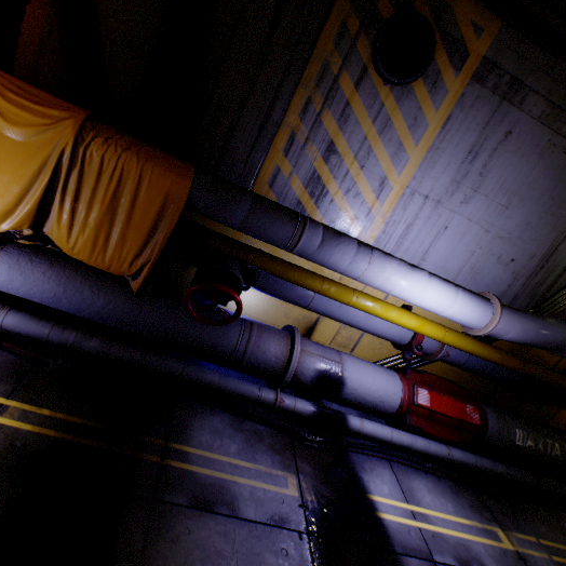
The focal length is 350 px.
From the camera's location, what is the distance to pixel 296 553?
3.22 metres

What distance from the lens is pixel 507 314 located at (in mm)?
4959

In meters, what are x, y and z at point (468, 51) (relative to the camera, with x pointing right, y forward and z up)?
(2.43, 4.53, 3.06)

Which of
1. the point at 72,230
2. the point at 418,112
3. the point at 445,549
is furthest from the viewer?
the point at 418,112

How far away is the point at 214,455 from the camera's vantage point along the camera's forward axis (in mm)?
3659

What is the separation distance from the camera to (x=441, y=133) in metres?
4.94

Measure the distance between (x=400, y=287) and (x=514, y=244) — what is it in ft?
9.04

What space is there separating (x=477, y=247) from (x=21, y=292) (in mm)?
6517

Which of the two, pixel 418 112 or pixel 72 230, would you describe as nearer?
pixel 72 230

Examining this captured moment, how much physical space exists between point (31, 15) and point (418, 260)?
619cm

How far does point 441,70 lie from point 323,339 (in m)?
4.38

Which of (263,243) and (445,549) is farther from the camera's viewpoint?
(263,243)

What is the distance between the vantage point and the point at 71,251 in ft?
12.7

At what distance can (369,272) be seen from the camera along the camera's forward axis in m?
4.35

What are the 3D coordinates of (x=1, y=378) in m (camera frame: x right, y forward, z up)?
(-2.70, 3.22, -0.91)

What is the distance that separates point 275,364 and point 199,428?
4.21ft

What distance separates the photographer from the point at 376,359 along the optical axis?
6.50m

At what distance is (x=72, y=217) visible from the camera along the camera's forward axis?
3.63 metres

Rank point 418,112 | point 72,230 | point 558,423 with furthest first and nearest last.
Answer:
point 558,423
point 418,112
point 72,230

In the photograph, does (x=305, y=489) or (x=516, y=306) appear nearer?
(x=305, y=489)

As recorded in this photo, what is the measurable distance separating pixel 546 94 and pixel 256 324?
16.9 ft

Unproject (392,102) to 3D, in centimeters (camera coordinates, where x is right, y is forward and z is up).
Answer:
(149, 467, 248)

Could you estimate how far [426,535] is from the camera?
4.12 metres
